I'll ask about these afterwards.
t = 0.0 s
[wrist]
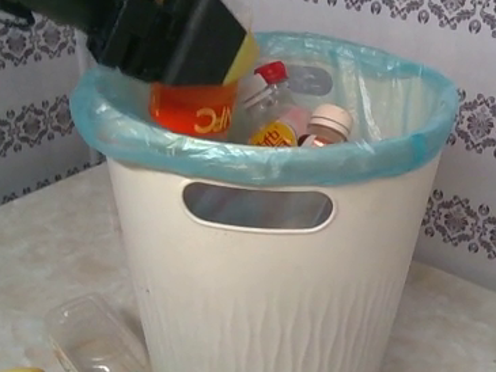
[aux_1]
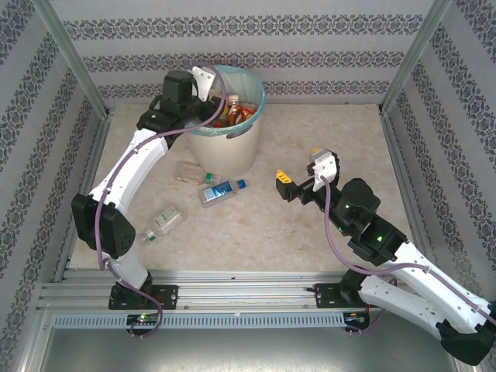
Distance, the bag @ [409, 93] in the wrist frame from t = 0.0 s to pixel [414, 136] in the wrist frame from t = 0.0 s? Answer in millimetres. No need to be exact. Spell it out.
One hundred fifty-four millimetres.
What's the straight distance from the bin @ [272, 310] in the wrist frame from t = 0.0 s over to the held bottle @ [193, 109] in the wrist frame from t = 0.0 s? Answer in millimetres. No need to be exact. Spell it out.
One hundred forty-two millimetres.
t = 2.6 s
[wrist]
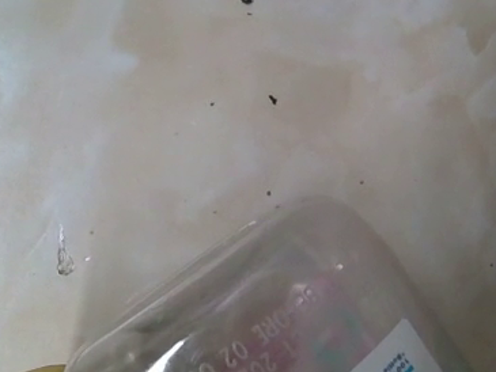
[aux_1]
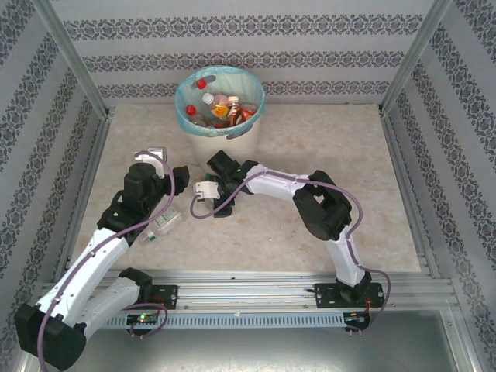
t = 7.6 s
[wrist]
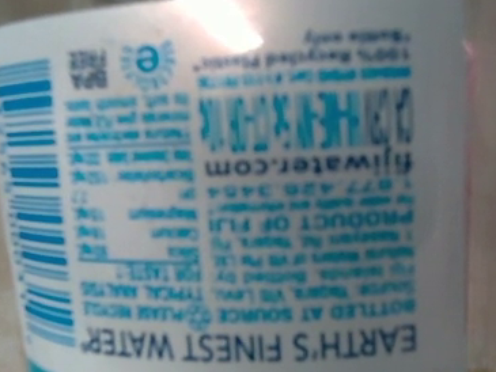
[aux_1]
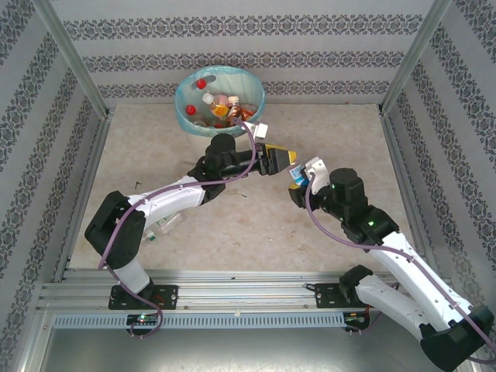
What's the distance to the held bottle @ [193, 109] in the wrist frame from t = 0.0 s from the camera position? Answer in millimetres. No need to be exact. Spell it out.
Three hundred thirty-six millimetres.
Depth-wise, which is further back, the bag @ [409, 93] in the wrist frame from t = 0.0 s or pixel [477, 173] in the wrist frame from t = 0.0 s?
Pixel [477, 173] in the wrist frame from t = 0.0 s.
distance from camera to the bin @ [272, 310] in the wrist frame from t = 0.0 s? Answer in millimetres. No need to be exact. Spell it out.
Three hundred sixty-one millimetres.
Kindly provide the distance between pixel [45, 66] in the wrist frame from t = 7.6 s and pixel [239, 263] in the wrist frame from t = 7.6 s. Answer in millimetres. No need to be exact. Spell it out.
Twenty-seven millimetres.
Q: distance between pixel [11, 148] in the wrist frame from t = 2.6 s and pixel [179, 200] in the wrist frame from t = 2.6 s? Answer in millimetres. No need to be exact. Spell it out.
Thirty-five millimetres.
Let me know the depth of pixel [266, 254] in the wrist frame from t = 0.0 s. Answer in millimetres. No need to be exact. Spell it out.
Three hundred thirty-three millimetres.
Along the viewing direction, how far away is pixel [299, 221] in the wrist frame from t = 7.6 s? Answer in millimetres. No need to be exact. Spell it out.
Forty-nine millimetres.
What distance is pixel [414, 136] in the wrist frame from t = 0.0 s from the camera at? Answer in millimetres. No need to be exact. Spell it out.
Three hundred eleven millimetres.
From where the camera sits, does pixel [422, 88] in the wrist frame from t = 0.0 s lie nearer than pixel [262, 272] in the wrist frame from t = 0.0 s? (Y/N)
N.
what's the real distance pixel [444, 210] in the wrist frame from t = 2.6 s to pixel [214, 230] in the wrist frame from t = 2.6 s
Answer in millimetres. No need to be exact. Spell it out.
Fifty-four millimetres.
